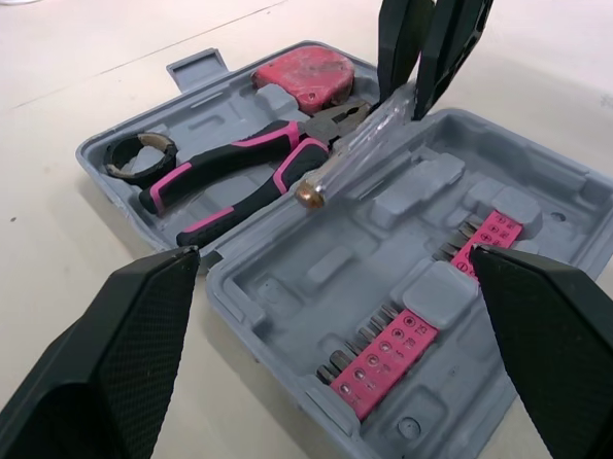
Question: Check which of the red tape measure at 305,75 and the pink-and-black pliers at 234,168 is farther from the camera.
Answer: The red tape measure

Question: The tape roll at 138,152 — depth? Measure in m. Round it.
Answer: 0.25 metres

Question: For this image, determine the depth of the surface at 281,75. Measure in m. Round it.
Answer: 0.28 metres

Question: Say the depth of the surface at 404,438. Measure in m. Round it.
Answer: 0.14 metres

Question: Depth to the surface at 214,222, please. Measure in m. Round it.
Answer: 0.20 metres

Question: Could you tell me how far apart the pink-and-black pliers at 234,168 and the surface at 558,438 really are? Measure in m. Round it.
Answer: 0.20 metres

